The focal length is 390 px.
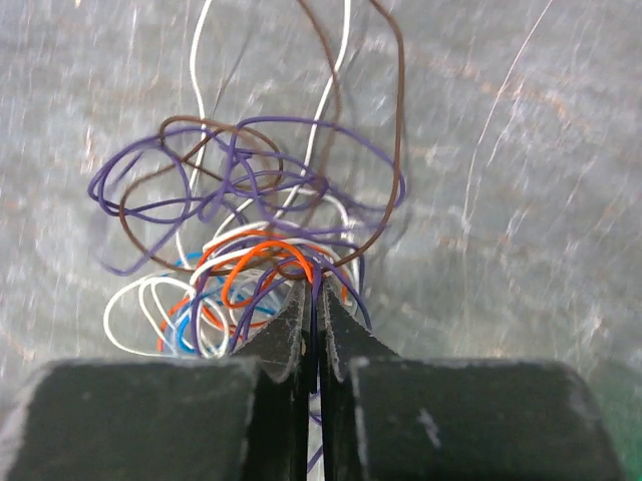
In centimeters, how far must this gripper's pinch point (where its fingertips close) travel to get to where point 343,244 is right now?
2.8

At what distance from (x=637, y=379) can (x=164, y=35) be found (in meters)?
0.252

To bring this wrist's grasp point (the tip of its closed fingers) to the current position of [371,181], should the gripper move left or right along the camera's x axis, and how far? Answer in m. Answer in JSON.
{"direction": "right", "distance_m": 0.024}

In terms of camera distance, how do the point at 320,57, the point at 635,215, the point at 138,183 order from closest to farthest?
the point at 635,215
the point at 320,57
the point at 138,183

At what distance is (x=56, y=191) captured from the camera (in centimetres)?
21.6

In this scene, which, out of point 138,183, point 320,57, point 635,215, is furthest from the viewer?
point 138,183

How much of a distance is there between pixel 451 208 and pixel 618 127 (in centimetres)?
6.4

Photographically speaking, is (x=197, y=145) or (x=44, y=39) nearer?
(x=197, y=145)

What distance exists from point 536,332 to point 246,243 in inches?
4.86

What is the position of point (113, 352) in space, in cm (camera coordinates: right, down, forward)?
(-10.9, 5.9, 20.6)

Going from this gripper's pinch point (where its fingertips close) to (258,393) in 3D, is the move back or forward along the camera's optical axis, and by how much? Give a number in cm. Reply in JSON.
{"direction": "back", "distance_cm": 10.8}

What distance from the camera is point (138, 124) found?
0.200 m

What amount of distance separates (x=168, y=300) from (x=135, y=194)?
0.186 feet

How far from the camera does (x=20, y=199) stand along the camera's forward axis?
224 millimetres

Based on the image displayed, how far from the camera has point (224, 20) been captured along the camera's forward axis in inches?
7.31

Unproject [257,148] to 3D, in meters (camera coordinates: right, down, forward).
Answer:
(-0.029, -0.043, 0.181)

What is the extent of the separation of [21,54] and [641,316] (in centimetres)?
32.7

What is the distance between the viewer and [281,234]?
17.6cm

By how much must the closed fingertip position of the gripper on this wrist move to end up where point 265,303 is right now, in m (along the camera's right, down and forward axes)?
(-0.022, 0.010, 0.030)

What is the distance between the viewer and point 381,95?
165mm

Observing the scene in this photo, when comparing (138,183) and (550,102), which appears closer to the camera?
(550,102)

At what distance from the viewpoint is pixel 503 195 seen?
0.152 m

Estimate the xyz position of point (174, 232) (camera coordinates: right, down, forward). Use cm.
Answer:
(-7.2, -0.4, 19.4)

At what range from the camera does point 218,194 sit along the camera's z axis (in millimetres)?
187

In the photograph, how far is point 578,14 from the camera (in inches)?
5.66

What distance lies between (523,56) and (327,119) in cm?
8.0
